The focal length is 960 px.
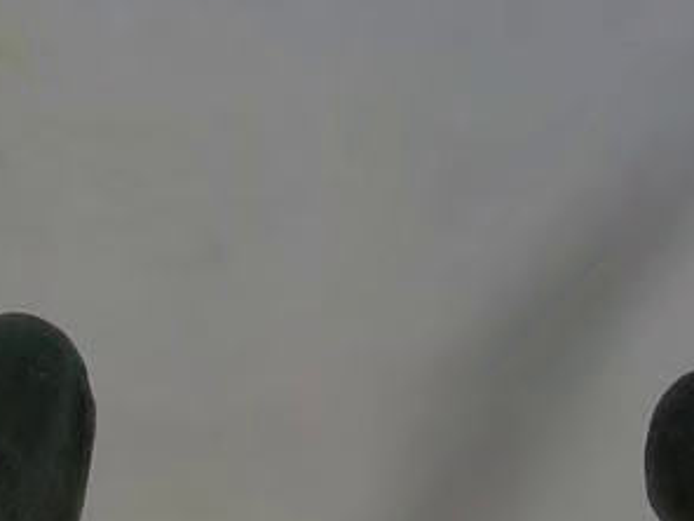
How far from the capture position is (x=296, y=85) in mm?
299

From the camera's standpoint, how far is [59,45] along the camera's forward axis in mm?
296

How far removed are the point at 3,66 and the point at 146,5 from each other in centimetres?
5.3

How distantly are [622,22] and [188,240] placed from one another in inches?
6.32

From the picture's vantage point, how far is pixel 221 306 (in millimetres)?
360

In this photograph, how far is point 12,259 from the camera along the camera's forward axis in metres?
0.352

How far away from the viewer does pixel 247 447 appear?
41.2 cm

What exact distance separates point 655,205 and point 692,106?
3.7cm

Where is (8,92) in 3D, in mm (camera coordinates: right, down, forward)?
(-109, -53, 308)

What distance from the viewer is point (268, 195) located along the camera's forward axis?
32.7 cm

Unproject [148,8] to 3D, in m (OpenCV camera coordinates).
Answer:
(-0.059, -0.074, 0.287)

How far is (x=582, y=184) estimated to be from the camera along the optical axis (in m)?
0.315

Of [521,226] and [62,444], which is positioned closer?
[62,444]

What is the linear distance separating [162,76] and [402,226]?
94 millimetres

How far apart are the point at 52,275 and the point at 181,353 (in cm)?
5.9

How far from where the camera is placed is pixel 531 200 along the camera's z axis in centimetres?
32.0

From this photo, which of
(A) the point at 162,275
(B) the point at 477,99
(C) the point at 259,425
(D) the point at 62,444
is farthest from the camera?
(C) the point at 259,425

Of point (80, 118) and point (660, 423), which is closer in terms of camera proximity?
point (660, 423)

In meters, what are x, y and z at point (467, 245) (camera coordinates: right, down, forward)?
(0.042, -0.005, 0.334)

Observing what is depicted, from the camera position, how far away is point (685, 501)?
0.096 m

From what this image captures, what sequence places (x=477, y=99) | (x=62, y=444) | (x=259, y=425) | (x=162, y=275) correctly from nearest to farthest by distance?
(x=62, y=444)
(x=477, y=99)
(x=162, y=275)
(x=259, y=425)

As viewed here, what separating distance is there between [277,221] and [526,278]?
91 mm

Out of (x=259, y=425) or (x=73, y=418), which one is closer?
(x=73, y=418)
